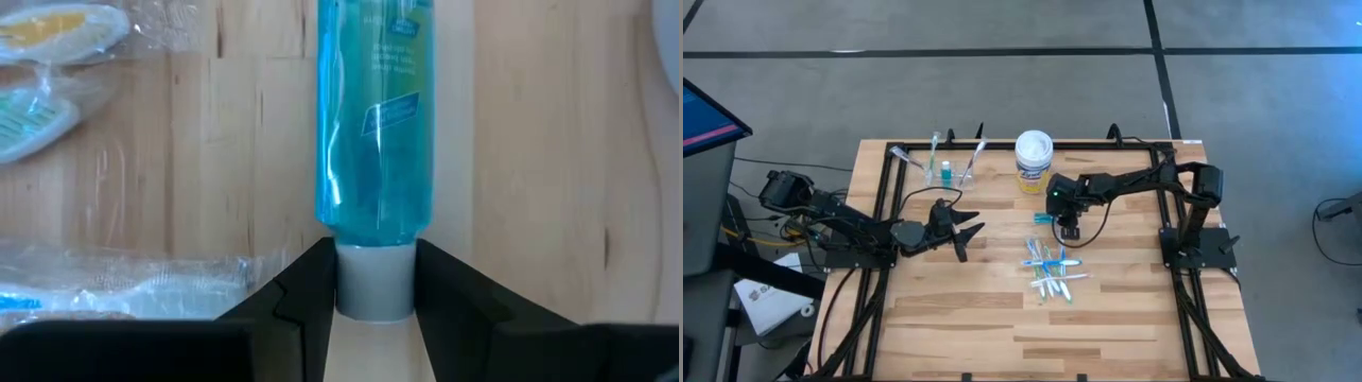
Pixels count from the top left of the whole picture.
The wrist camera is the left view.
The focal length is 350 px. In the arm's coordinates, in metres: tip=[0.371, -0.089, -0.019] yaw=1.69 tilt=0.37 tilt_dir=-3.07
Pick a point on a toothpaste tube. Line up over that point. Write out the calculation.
Toothpaste tube: at (373, 117)
Where the gripper would land: (373, 250)
Gap right in the image ≈ -0.003 m
Gap up in the image ≈ 0.037 m
Image right, in the arm's axes = (cos(yaw), sin(yaw)) = (cos(1.69), sin(1.69)) = (-0.119, 0.993)
Image up, in the arm's axes = (-sin(yaw), cos(yaw)) = (-0.993, -0.119)
Move = gap right × image right + gap up × image up = -0.003 × (-0.119, 0.993) + 0.037 × (-0.993, -0.119) = (-0.036, -0.007) m
Goal = tip + move = (0.371, -0.089) + (-0.036, -0.007) = (0.335, -0.096) m
Distance to move = √((-0.036)² + (-0.007)²) = 0.037 m
Lined up to begin with (within 0.02 m)? 0.037 ≥ 0.02, so no
